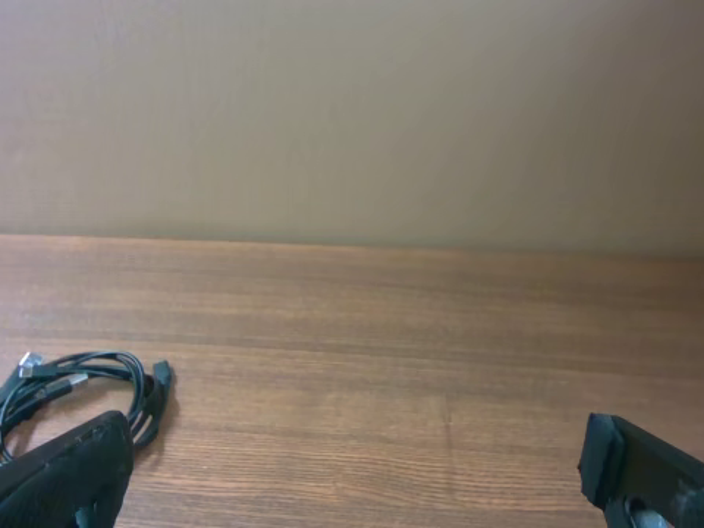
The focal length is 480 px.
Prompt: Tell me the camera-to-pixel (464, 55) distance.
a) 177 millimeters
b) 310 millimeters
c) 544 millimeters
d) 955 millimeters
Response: c

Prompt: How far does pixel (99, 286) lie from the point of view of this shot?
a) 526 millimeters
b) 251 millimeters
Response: a

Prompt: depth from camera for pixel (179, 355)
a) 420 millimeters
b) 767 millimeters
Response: a

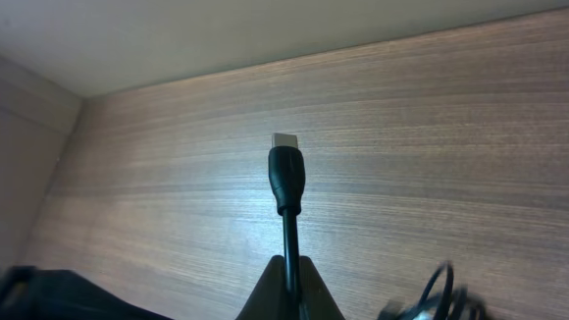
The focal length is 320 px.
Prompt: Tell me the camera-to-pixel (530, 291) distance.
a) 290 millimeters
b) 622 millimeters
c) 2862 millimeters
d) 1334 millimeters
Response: a

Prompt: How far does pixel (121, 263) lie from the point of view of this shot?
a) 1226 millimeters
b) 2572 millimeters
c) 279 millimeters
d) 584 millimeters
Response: d

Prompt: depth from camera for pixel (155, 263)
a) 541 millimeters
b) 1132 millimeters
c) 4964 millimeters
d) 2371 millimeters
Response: a

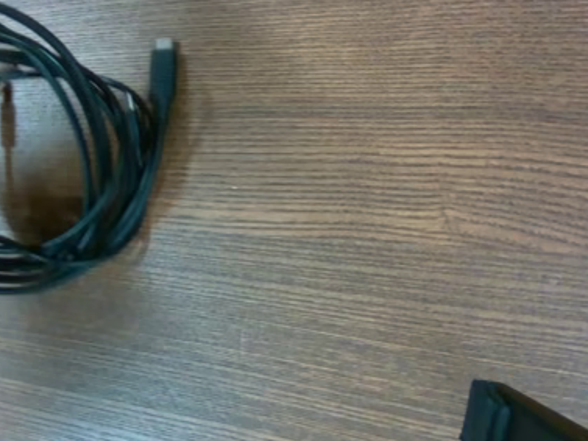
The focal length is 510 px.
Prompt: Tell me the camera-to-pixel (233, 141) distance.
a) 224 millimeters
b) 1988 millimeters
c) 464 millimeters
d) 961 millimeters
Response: a

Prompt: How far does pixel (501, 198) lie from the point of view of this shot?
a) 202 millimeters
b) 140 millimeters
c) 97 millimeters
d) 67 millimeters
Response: a

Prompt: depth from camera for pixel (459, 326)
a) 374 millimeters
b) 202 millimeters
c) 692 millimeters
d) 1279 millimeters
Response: b

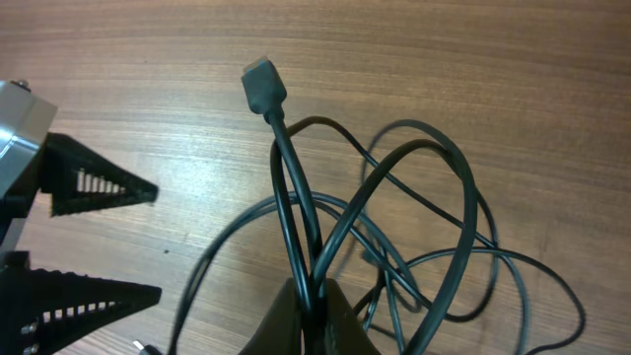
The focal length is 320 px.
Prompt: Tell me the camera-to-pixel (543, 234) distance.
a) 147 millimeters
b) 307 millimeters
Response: b

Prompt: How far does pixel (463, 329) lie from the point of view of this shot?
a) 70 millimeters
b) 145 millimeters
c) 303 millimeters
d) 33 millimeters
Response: c

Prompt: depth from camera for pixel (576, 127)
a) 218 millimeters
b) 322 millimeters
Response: b

